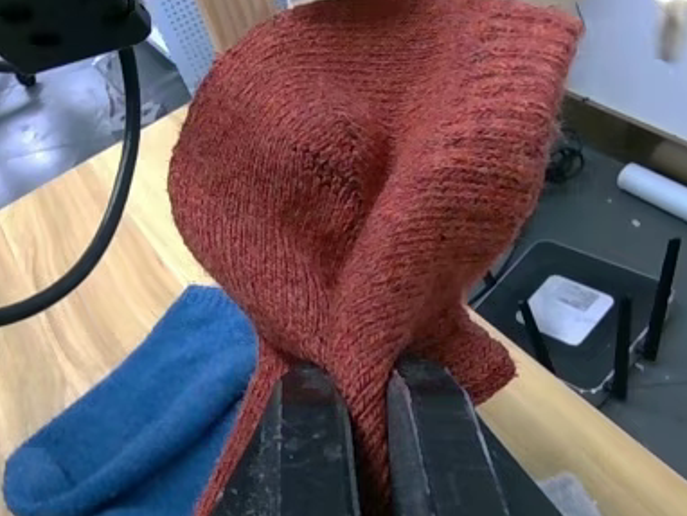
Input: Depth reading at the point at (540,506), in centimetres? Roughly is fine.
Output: 7 centimeters
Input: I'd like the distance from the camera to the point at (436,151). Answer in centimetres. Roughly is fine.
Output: 9 centimeters
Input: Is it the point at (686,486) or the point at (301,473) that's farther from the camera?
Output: the point at (686,486)
